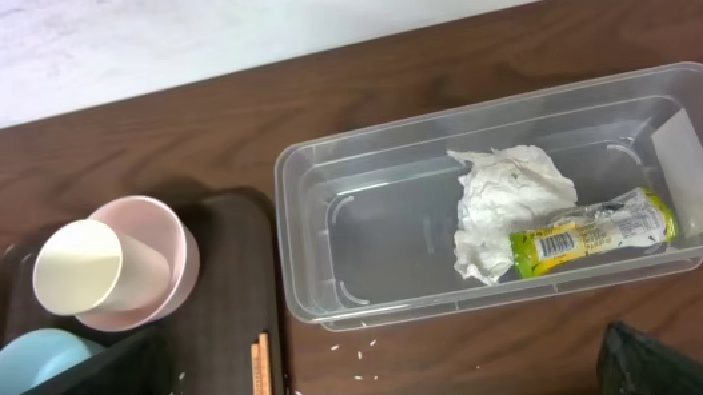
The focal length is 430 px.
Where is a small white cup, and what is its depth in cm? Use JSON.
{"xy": [100, 272], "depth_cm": 34.0}
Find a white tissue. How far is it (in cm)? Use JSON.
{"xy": [518, 188], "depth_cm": 36.5}
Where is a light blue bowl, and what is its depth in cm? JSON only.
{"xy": [47, 351], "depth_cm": 38.8}
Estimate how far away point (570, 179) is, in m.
0.384
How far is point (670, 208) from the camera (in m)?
0.356
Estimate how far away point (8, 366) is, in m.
0.374
